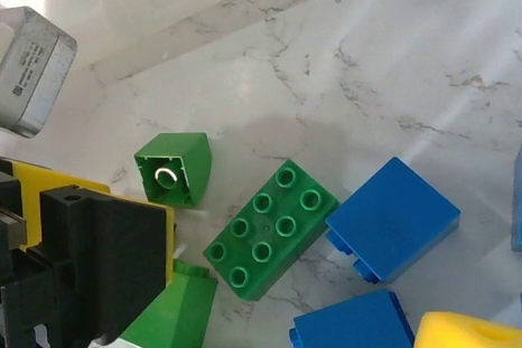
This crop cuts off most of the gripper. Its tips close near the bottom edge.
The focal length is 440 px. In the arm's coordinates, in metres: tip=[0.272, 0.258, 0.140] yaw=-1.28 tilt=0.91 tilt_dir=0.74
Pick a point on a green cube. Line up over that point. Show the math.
Green cube: at (176, 160)
Going straight down, the gripper lands at: (319, 332)
Offset right in the picture ≈ -0.070 m
Offset up in the picture ≈ 0.086 m
Picture right, in the arm's axes = (cos(yaw), sin(yaw)) = (cos(-1.28), sin(-1.28)) = (0.287, -0.958)
Picture up, in the arm's axes = (-sin(yaw), cos(yaw)) = (0.958, 0.287)
Move = offset right * picture right + offset up * picture up = -0.070 * (0.287, -0.958) + 0.086 * (0.958, 0.287) = (0.062, 0.092) m
New position = tip + move = (0.272, 0.258) + (0.062, 0.092) = (0.334, 0.350) m
Distance to move = sqrt(0.062^2 + 0.092^2) = 0.111 m
Lined up to begin with (within 0.02 m)? 0.111 >= 0.02, so no
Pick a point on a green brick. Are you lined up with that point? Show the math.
Green brick: at (280, 222)
Going straight down, the gripper lands at: (319, 332)
Offset right in the picture ≈ -0.015 m
Offset up in the picture ≈ 0.046 m
Picture right, in the arm's axes = (cos(yaw), sin(yaw)) = (cos(-1.28), sin(-1.28)) = (0.287, -0.958)
Picture up, in the arm's axes = (-sin(yaw), cos(yaw)) = (0.958, 0.287)
Move = offset right * picture right + offset up * picture up = -0.015 * (0.287, -0.958) + 0.046 * (0.958, 0.287) = (0.040, 0.028) m
New position = tip + move = (0.272, 0.258) + (0.040, 0.028) = (0.312, 0.286) m
Distance to move = sqrt(0.040^2 + 0.028^2) = 0.049 m
Lined up (within 0.02 m)? 0.049 >= 0.02, so no
